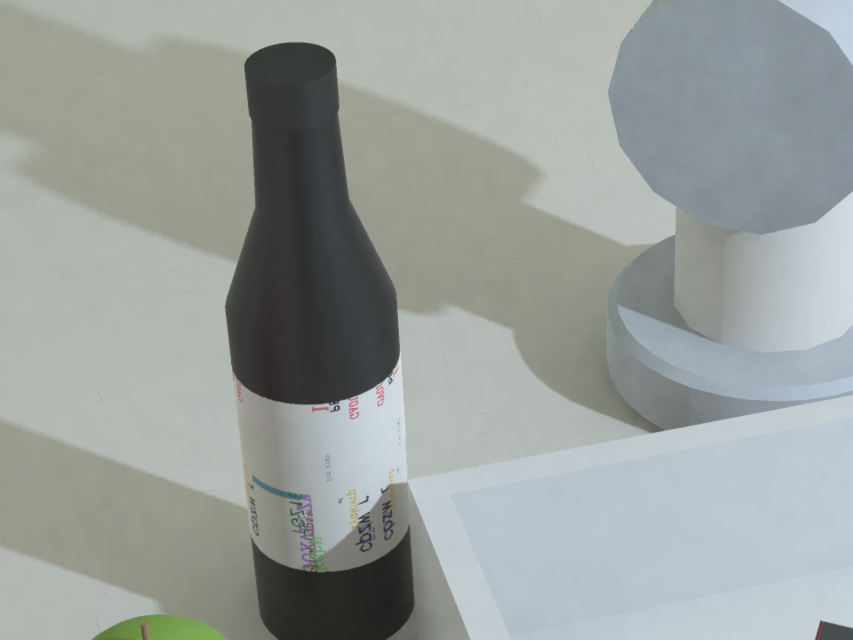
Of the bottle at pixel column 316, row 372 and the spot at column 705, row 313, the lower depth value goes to the bottle at pixel column 316, row 372.
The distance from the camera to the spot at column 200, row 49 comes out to 49.4 inches.
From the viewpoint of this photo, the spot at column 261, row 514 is 32.3 inches away.
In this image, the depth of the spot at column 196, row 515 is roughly 36.1 inches.
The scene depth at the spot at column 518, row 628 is 33.2 inches.
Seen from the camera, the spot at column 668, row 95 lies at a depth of 34.0 inches.
